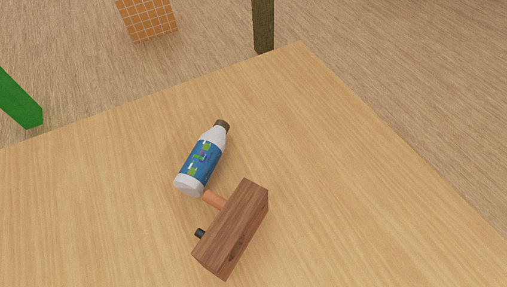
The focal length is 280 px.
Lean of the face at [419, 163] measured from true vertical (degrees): 90 degrees
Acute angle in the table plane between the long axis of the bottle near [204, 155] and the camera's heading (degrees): 26 degrees
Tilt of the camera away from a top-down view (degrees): 35 degrees
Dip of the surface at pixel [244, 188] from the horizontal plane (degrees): 0 degrees
